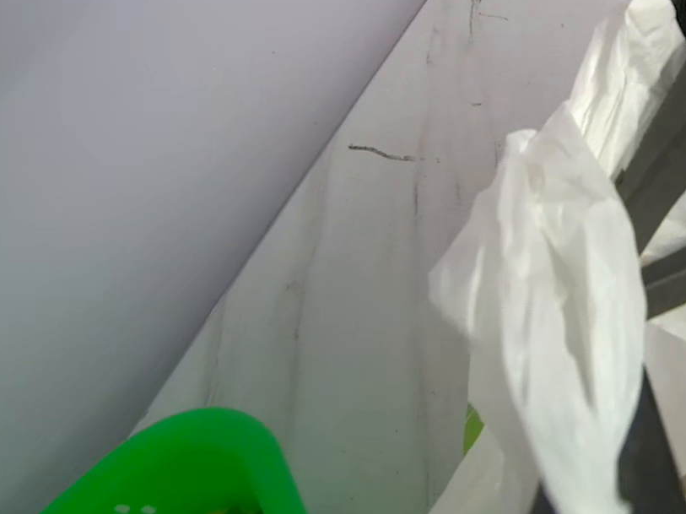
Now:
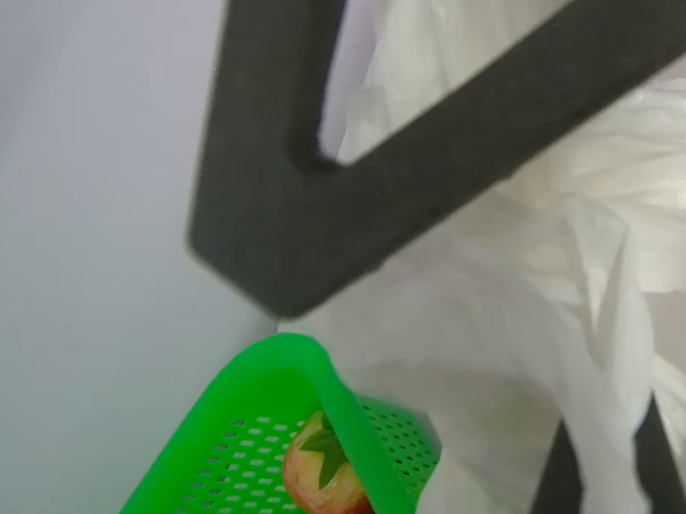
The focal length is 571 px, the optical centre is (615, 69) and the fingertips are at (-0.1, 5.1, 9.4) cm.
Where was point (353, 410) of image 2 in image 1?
[293, 501]
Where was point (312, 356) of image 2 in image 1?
[251, 439]
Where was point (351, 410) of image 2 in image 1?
[290, 501]
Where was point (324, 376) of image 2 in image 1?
[264, 461]
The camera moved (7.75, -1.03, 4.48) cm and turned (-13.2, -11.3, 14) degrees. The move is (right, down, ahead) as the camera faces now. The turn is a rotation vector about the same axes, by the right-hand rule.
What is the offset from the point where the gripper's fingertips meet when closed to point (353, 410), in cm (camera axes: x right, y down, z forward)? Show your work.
Match in image 1: (293, 501)
Lens distortion: small
With the camera's turn undone = (293, 501) rotated by (13.2, 11.3, -14) degrees = (534, 342)
Parallax in x = 534 − 353 = 181 px
Pixels from centre = 534 − 615 = -81 px
Depth = (focal length × move right − pixels from centre × move ahead) / parallax = (571 × 7.75 − (-81) × 4.48) / 181 = (4425.25 − (-362.88)) / 181 = 4788.13 / 181 = 26.5 cm
Right of the camera ≈ -12.1 cm
Down from the camera ≈ 14.8 cm
From the fingertips = (right, down, depth) − fingertips = (-12.1, 14.8, 26.5) − (-0.1, 5.1, 9.4) = (-12.0, 9.7, 17.1) cm
Is that point where the fingertips would close? no
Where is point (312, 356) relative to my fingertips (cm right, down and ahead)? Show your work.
Match in image 1: (251, 439)
Lens distortion: small
With the camera's turn undone = (251, 439) rotated by (13.2, 11.3, -14) degrees = (488, 303)
Parallax in x = 488 − 312 = 176 px
Pixels from centre = 488 − 615 = -127 px
Depth = (focal length × move right − pixels from centre × move ahead) / parallax = (571 × 7.75 − (-127) × 4.48) / 176 = (4425.25 − (-568.96)) / 176 = 4994.21 / 176 = 28.4 cm
Right of the camera ≈ -15.1 cm
Down from the camera ≈ 13.4 cm
From the fingertips = (right, down, depth) − fingertips = (-15.1, 13.4, 28.4) − (-0.1, 5.1, 9.4) = (-15.0, 8.3, 19.0) cm
Is that point where the fingertips would close? no
